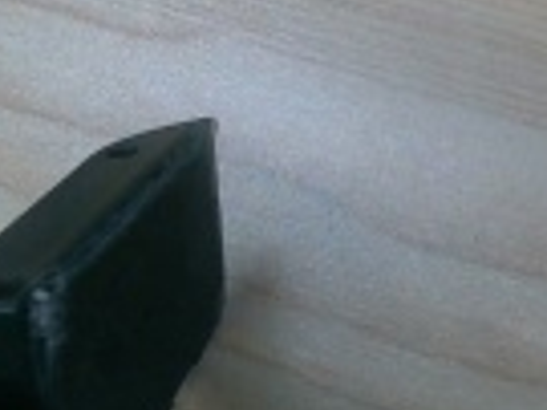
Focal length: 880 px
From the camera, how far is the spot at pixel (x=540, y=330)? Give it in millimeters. ~98 millimeters.
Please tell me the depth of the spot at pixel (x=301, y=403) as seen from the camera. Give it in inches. ~4.0 inches.
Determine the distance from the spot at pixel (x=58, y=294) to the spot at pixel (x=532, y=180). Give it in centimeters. ~6.1 centimeters.
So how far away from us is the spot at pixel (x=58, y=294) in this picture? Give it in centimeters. ~6.7 centimeters.
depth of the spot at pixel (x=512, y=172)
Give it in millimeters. ~107 millimeters.
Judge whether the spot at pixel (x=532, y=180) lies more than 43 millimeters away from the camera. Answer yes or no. Yes.
